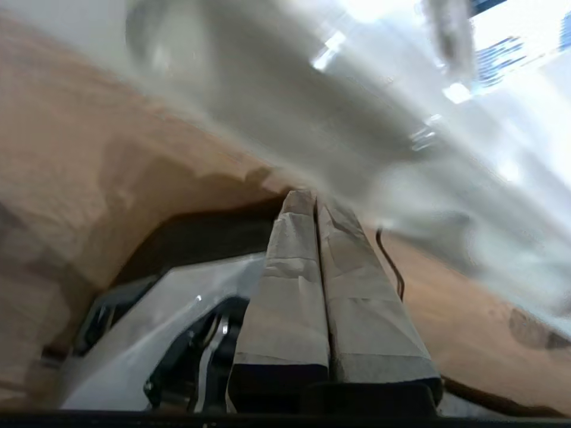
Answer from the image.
What distance separates the spot at pixel [138, 233] from the camera? Give it in m.
=> 0.771
Which one's nearer, the spot at pixel [446, 301] or the spot at pixel [74, 369]?
=> spot at pixel [74, 369]
The spot at pixel [76, 194] and the spot at pixel [476, 389]: which one is nearer to the camera?
=> spot at pixel [76, 194]
The spot at pixel [102, 359] is how far from the camera? Give it in m.
=> 0.623
Estimate depth: the spot at pixel [126, 399]. Give it in m.
=> 0.657
